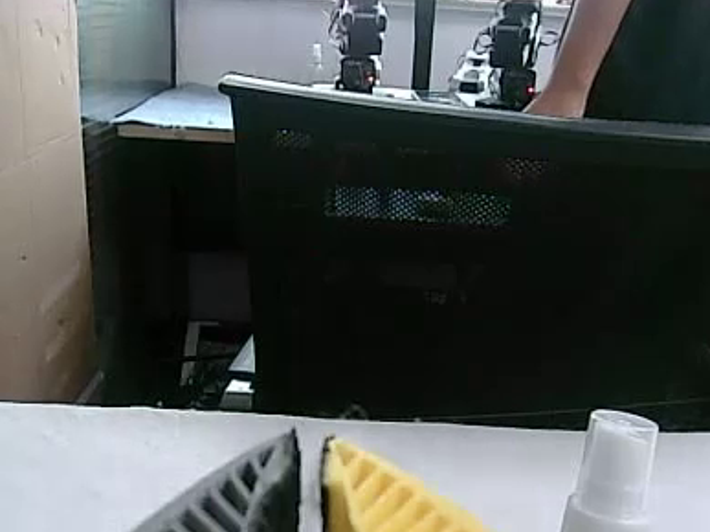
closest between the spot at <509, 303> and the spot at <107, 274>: spot at <509, 303>
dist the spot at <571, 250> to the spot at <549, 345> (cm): 10
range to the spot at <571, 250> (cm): 69
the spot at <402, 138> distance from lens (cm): 63
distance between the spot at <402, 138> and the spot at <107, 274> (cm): 107
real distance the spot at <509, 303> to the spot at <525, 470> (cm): 27
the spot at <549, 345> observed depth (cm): 74
